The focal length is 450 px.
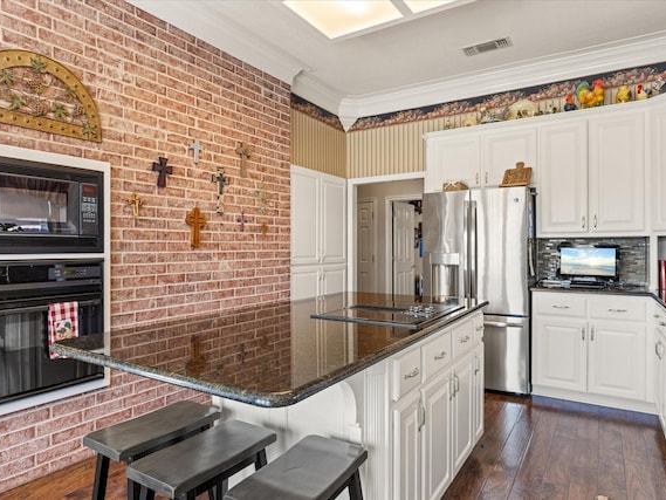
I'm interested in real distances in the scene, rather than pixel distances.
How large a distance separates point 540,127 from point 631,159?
0.75m

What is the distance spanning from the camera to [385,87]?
4.72m

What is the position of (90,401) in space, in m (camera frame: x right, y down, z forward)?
(-1.41, 0.88, 2.58)

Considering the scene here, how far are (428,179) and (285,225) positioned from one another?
1.53 m

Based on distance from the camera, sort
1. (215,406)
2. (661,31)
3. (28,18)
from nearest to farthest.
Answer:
(215,406) → (28,18) → (661,31)

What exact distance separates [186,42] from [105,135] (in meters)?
0.98

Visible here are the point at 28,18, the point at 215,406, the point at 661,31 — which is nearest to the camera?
the point at 215,406

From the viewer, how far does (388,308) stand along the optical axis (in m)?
2.29

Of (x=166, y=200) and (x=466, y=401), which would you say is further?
(x=166, y=200)

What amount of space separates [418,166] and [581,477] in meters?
3.27

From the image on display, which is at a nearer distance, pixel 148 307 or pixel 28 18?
pixel 28 18

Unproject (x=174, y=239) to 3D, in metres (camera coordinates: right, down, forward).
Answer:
(-1.09, -0.07, 3.05)

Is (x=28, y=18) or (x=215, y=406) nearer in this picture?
(x=215, y=406)

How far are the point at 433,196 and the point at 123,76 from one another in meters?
2.73

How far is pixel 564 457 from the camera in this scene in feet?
8.79

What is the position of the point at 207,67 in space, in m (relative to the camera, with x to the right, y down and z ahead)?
(-0.93, -1.36, 3.31)

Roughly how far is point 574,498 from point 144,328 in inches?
87.4

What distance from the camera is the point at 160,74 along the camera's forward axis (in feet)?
9.71

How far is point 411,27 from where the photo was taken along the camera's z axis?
3417 mm

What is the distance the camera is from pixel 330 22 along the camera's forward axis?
10.1 ft

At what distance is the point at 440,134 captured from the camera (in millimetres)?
4407

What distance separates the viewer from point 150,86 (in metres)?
2.89

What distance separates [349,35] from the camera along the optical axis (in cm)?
318
